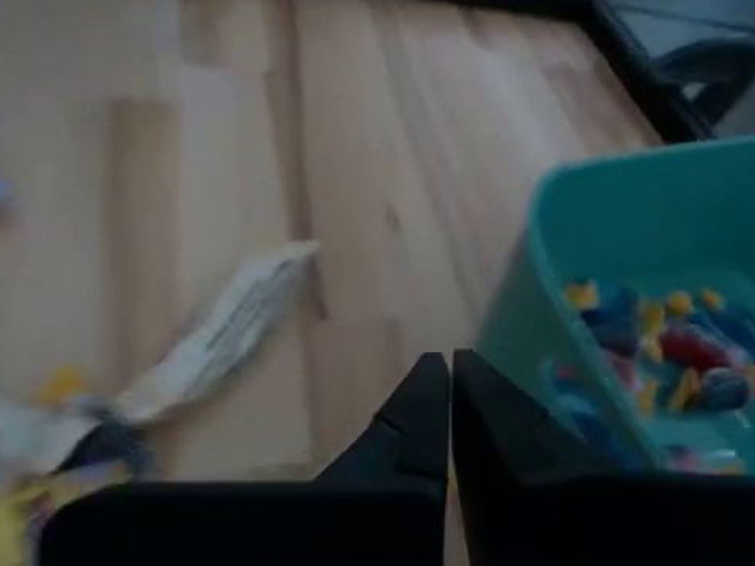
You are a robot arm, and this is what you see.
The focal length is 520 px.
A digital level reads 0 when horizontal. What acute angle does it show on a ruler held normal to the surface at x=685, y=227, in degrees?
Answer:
16°
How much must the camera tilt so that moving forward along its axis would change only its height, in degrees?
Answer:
38°
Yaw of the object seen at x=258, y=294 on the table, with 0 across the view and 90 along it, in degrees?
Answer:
59°
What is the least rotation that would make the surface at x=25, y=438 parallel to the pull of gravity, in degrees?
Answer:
72°
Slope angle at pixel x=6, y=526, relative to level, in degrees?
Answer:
3°
